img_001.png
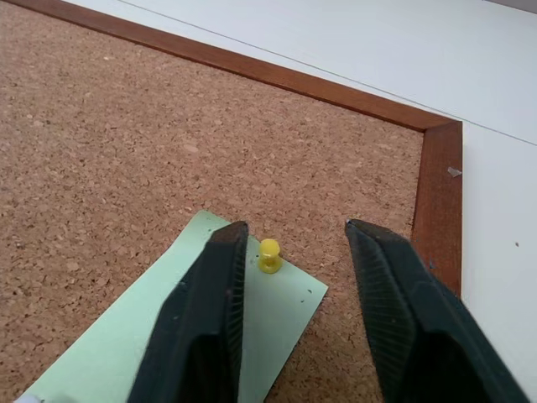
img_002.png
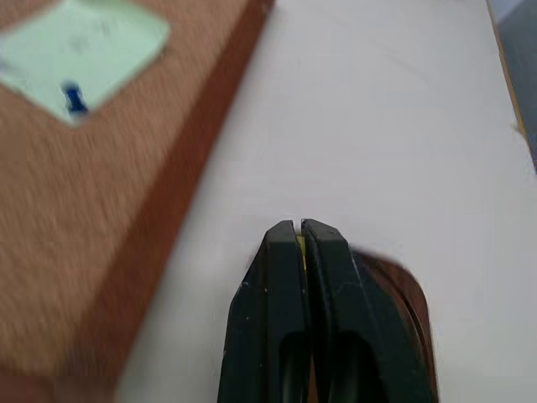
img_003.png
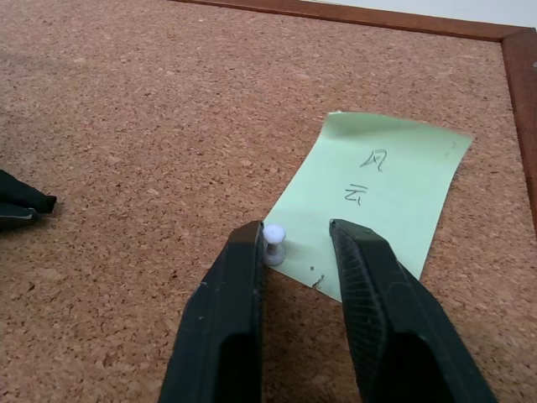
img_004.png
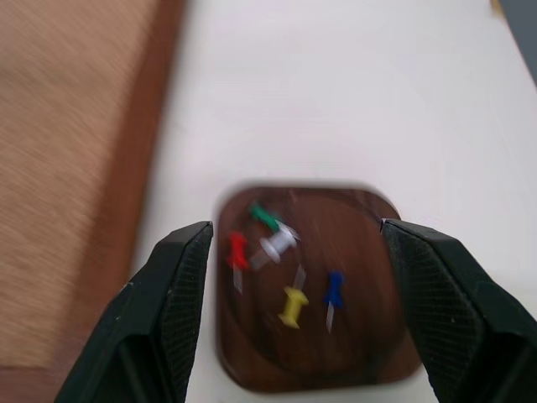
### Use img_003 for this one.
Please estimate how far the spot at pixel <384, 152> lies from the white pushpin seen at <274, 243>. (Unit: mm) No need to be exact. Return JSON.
{"estimate_mm": 63}

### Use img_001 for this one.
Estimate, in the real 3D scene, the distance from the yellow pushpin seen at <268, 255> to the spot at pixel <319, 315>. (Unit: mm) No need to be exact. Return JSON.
{"estimate_mm": 25}

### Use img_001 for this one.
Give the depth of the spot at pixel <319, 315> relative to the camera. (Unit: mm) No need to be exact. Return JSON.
{"estimate_mm": 101}

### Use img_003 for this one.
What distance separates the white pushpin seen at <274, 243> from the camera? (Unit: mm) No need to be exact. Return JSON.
{"estimate_mm": 94}

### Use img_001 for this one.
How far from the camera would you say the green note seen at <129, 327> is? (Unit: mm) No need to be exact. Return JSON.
{"estimate_mm": 92}

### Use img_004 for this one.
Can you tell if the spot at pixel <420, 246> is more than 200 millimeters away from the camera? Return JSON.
{"estimate": false}

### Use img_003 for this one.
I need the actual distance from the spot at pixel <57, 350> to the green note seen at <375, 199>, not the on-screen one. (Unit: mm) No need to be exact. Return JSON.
{"estimate_mm": 106}

